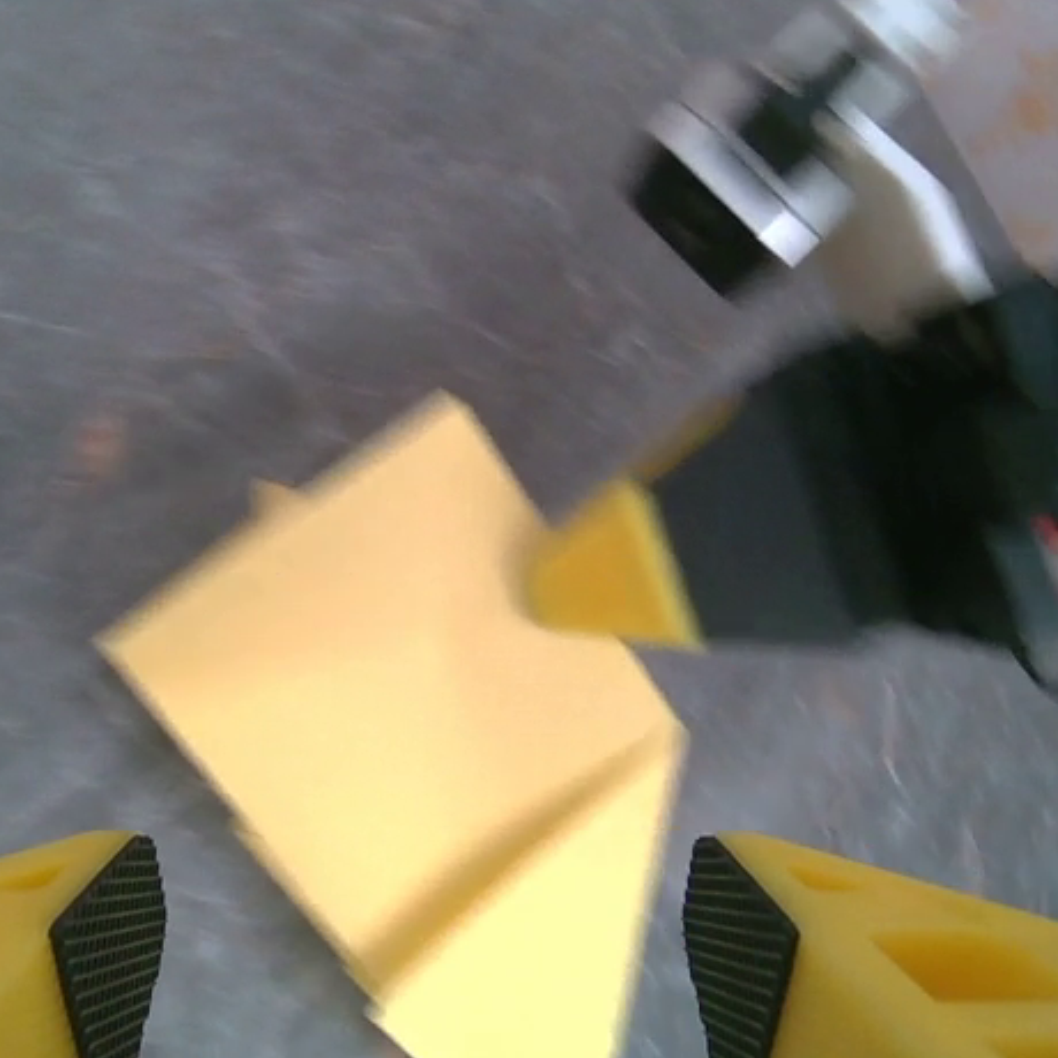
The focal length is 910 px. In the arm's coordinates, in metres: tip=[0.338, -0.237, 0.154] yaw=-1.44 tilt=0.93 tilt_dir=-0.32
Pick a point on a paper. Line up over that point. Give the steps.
Paper: at (401, 721)
Spot straight below the gripper: (124, 877)
Offset right in the picture: about 0.049 m
Offset up in the picture: about 0.033 m
Picture right, in the arm's axes = (cos(yaw), sin(yaw)) = (cos(-1.44), sin(-1.44)) = (0.130, -0.991)
Picture up, in the arm's axes = (-sin(yaw), cos(yaw)) = (0.991, 0.130)
Move = offset right * picture right + offset up * picture up = 0.049 * (0.130, -0.991) + 0.033 * (0.991, 0.130) = (0.039, -0.044) m
Target = tip + move = (0.338, -0.237) + (0.039, -0.044) = (0.377, -0.281) m
Distance to move = sqrt(0.039^2 + (-0.044)^2) = 0.059 m
Lined up to begin with (within 0.02 m)? 0.059 >= 0.02, so no
